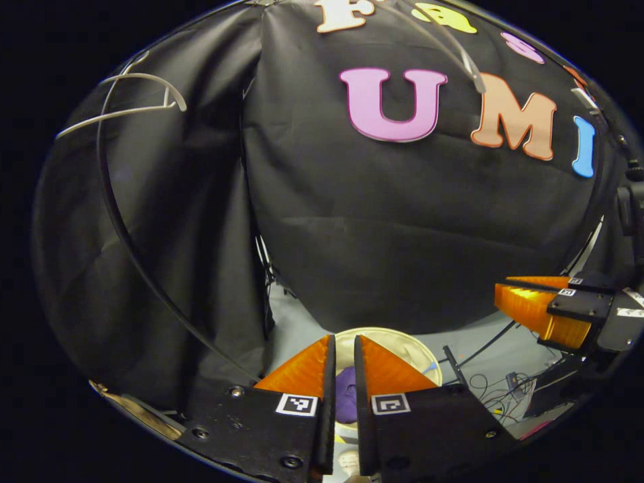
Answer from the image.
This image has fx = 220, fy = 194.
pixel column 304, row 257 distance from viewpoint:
71.7cm.
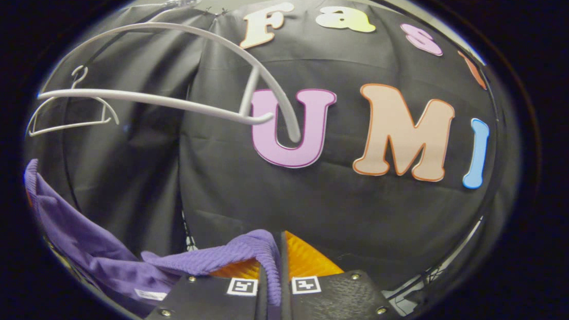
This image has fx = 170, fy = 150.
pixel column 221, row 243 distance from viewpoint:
61.1cm.
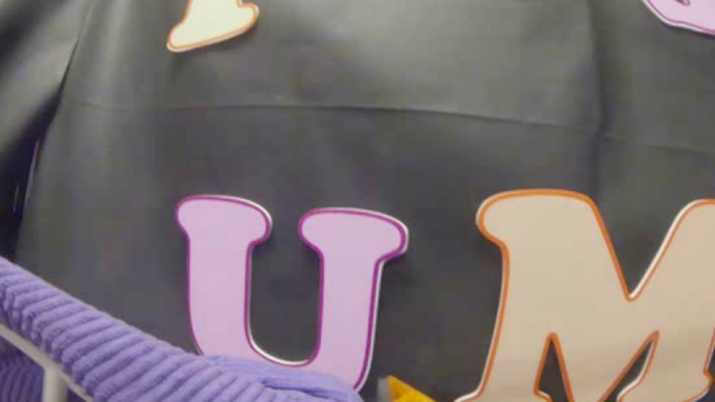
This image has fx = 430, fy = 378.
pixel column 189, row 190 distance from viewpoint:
50.9cm.
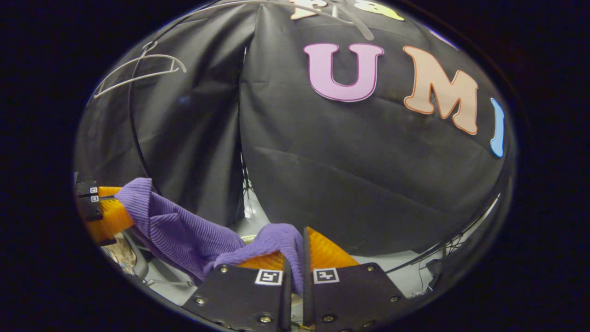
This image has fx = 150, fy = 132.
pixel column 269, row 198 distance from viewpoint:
81.5cm.
